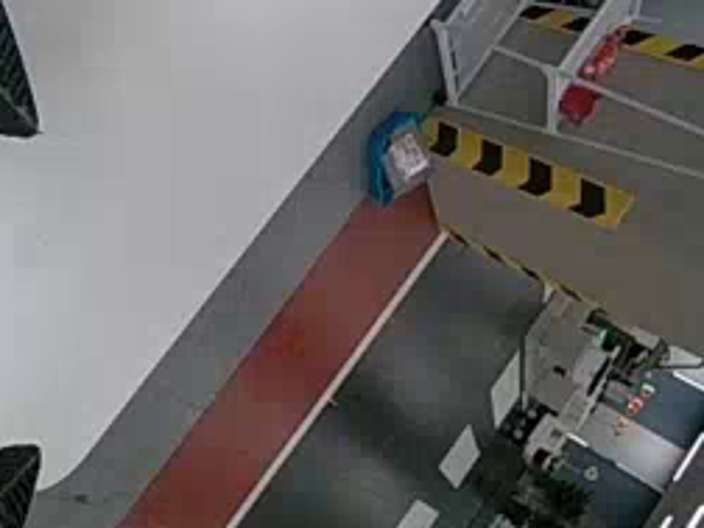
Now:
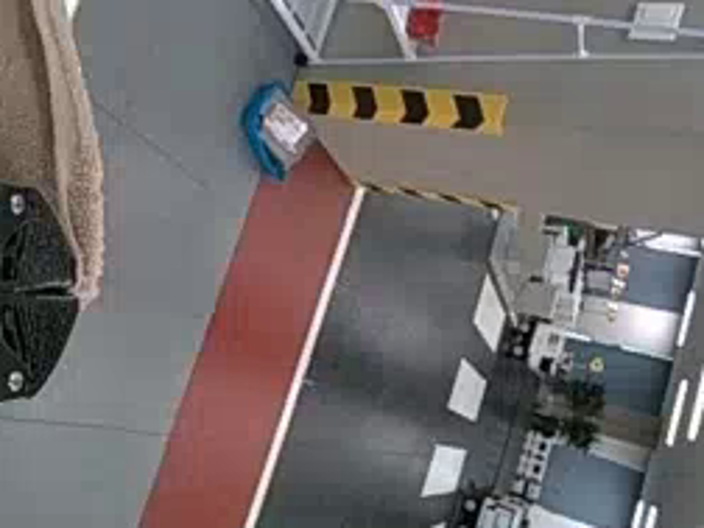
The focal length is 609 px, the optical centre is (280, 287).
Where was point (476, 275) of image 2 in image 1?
[508, 349]
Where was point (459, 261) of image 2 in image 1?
[498, 331]
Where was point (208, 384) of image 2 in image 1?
[251, 374]
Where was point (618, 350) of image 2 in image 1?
[612, 465]
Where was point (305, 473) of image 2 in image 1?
[299, 487]
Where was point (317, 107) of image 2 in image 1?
[440, 147]
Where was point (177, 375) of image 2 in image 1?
[229, 358]
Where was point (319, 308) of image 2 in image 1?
[368, 336]
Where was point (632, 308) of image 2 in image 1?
[640, 430]
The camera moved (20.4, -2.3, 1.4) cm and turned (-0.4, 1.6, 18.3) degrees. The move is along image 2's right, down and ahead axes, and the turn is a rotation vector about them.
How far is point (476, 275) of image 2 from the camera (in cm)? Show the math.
Match in image 1: (508, 349)
Lens distortion: small
With the camera's turn undone = (508, 349) rotated by (0.4, -1.6, -18.3) degrees = (496, 273)
Parallax in x = 496 - 476 = 20 px
Pixels from centre = 496 - 280 = 216 px
Depth = (focal length * move right - pixels from centre * move ahead) / parallax = (609 * 20.4 - 216 * 1.4) / 20 = (12423.6 - 302.4) / 20 = 12121.2 / 20 = 606.1 cm
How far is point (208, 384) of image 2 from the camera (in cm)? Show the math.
Match in image 1: (251, 374)
Lens distortion: small
With the camera's turn undone = (251, 374) rotated by (0.4, -1.6, -18.3) degrees = (262, 377)
Parallax in x = 262 - 208 = 54 px
Pixels from centre = 262 - 280 = -18 px
Depth = (focal length * move right - pixels from centre * move ahead) / parallax = (609 * 20.4 - (-18) * 1.4) / 54 = (12423.6 - (-25.2)) / 54 = 12448.8 / 54 = 230.5 cm
